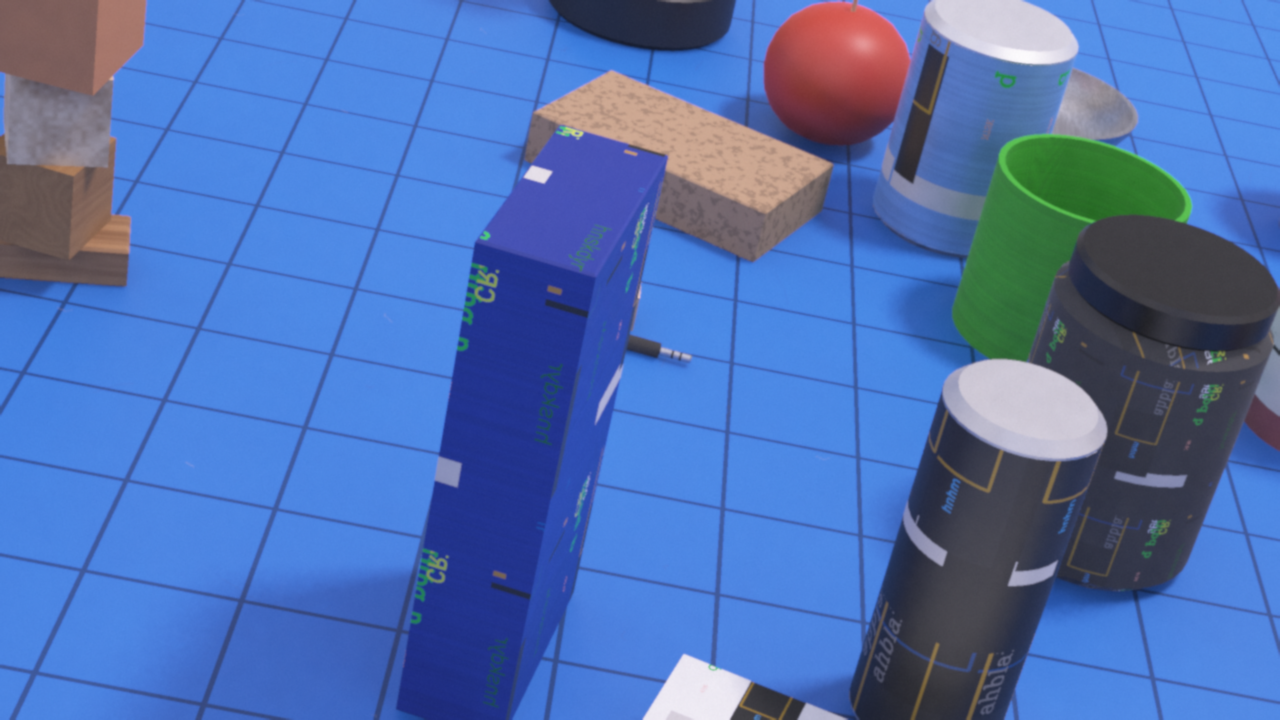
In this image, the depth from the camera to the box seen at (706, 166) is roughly 1028 mm.
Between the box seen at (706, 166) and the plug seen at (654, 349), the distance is 139 mm.
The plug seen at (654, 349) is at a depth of 923 mm.
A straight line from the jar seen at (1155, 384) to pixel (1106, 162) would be 240 mm long.
